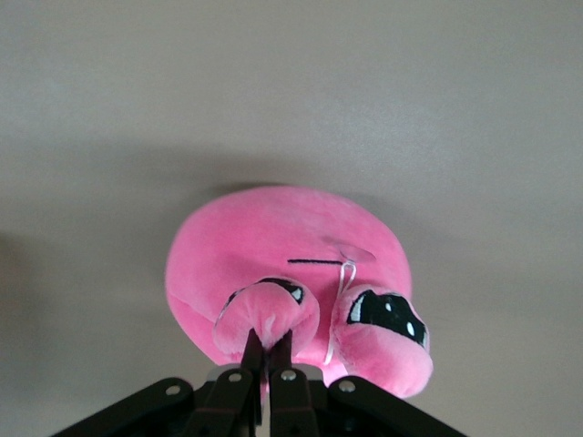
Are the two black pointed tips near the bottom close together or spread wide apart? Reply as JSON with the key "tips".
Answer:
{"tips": "close together"}
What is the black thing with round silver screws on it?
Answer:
It is a two-fingered gripper.
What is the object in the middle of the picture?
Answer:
a pink plush toy
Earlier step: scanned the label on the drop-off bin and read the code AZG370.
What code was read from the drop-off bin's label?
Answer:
AZG370
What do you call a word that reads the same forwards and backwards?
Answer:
A word that reads the same both ways is called a palindrome.
If you stretched a string from the spot at pixel [518, 91] straight to the spot at pixel [450, 360], how long would it be, in millimetres? Reply in plain English.
Answer:
It comes to 270mm.
How much is the distance from the toy at [292, 238] to the spot at pixel [361, 124], in millimetres? Reply in plain English.
Answer:
About 124mm apart.
